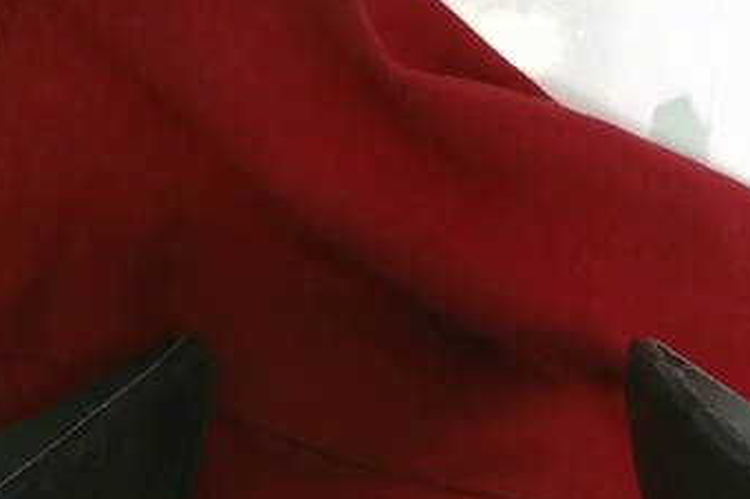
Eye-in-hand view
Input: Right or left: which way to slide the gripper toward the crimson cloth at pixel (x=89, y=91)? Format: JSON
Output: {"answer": "left"}
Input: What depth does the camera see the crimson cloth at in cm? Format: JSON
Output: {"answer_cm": 13.7}
